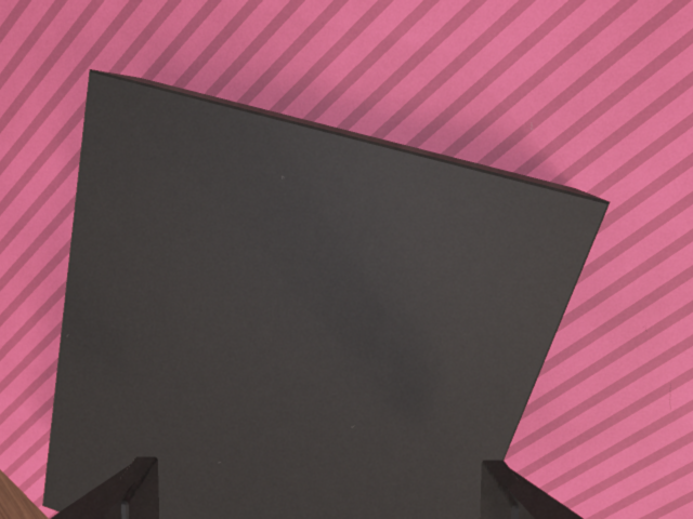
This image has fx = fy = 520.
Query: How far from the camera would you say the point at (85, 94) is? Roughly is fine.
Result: around 19 cm
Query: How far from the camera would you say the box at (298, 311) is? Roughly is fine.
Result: around 17 cm
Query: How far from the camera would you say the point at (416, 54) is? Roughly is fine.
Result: around 17 cm
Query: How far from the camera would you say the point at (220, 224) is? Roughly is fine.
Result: around 16 cm
